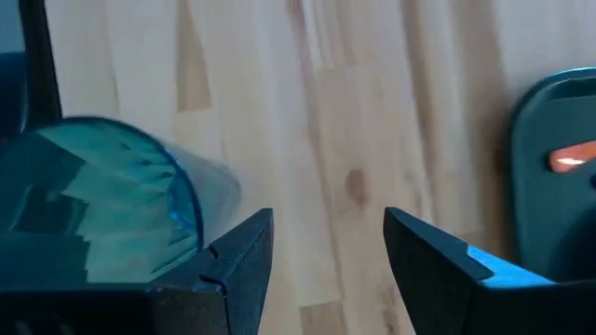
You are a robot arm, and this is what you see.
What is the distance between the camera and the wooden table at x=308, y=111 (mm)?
273 millimetres
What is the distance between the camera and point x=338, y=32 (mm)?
273 millimetres
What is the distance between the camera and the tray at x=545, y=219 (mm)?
278 millimetres
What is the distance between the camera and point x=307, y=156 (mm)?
273 millimetres
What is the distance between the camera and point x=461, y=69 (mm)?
275 millimetres
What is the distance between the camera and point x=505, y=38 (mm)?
276 millimetres
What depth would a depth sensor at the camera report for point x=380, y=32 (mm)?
273 millimetres
